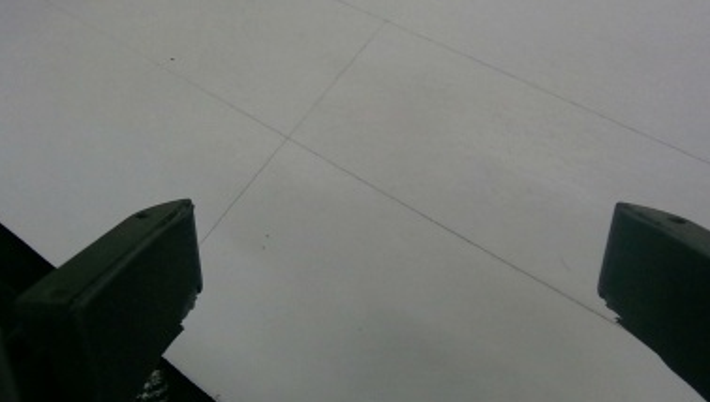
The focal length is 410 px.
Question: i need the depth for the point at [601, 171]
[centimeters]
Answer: 19.0 centimeters

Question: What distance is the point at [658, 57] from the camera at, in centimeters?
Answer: 21.4 centimeters

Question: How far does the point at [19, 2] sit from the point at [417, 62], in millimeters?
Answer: 252 millimeters

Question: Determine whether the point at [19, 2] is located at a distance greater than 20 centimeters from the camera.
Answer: yep

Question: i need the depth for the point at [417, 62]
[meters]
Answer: 0.221 meters

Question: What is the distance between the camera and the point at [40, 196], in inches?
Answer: 7.9 inches

